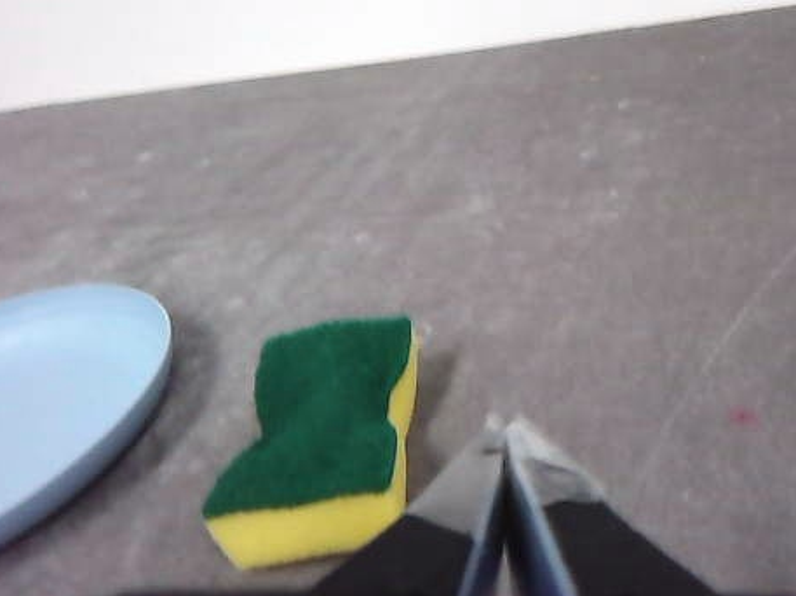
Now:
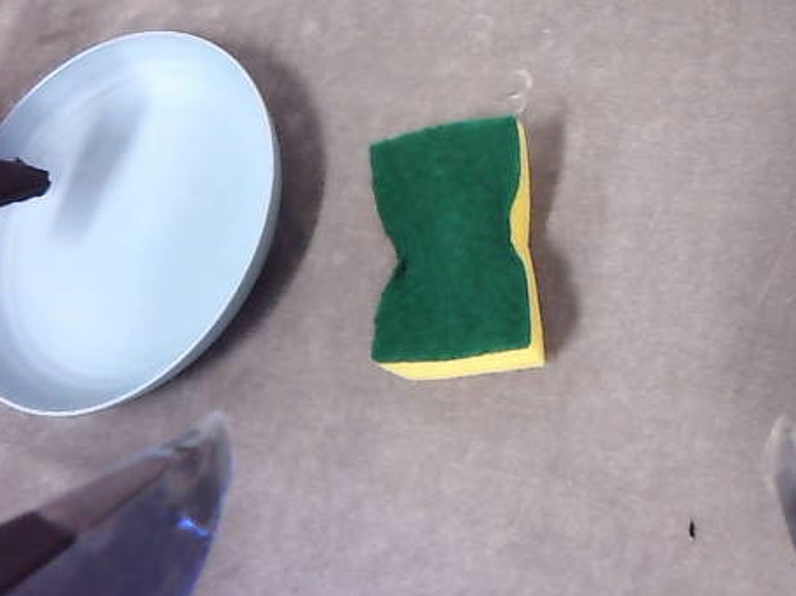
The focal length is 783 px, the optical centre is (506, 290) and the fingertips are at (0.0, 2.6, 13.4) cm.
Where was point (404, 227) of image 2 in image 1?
[278, 405]
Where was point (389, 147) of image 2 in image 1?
[283, 339]
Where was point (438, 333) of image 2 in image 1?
[287, 474]
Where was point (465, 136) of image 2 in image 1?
[360, 330]
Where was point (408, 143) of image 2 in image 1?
[302, 334]
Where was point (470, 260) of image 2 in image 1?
[341, 415]
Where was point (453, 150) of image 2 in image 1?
[345, 336]
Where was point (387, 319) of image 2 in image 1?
[233, 474]
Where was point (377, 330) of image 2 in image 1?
[217, 485]
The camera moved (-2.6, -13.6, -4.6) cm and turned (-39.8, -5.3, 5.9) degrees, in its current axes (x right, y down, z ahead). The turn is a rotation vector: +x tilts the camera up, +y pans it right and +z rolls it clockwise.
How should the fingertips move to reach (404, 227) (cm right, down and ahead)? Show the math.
Match in image 1: (278, 405)
Lens distortion: small
With the camera's turn undone = (278, 405) rotated by (39.8, 5.3, -5.9) degrees = (313, -159)
Shift in y = -159 - 227 = -386 px
Pixels from centre = -159 - 290 = -449 px
Depth = (focal length * move down - pixels from centre * move ahead) / shift = (783 * (-13.6) - (-449) * (-4.6)) / (-386) = (-10648.8 - 2065.4) / (-386) = -12714.2 / (-386) = 32.9 cm
Right of the camera = (x - centre x) * depth / focal length = (404 - 506) * 32.9 / 783 = -4.3 cm
Down from the camera = (y - centre y) * depth / focal length = (227 - 290) * 32.9 / 783 = -2.6 cm
From the fingertips = (right, down, depth) - fingertips = (-4.3, -2.6, 32.9) - (0.0, 2.6, 13.4) = (-4.3, -5.2, 19.5) cm
Between the fingers? no
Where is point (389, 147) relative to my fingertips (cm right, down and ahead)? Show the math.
Match in image 1: (283, 339)
Lens distortion: small
With the camera's turn undone = (283, 339) rotated by (39.8, 5.3, -5.9) degrees = (297, -249)
Shift in y = -249 - 147 = -396 px
Pixels from centre = -249 - 290 = -539 px
Depth = (focal length * move down - pixels from centre * move ahead) / shift = (783 * (-13.6) - (-539) * (-4.6)) / (-396) = (-10648.8 - 2479.4) / (-396) = -13128.2 / (-396) = 33.2 cm
Right of the camera = (x - centre x) * depth / focal length = (389 - 506) * 33.2 / 783 = -5.0 cm
Down from the camera = (y - centre y) * depth / focal length = (147 - 290) * 33.2 / 783 = -6.1 cm
From the fingertips = (right, down, depth) - fingertips = (-5.0, -6.1, 33.2) - (0.0, 2.6, 13.4) = (-5.0, -8.7, 19.8) cm
Between the fingers? no
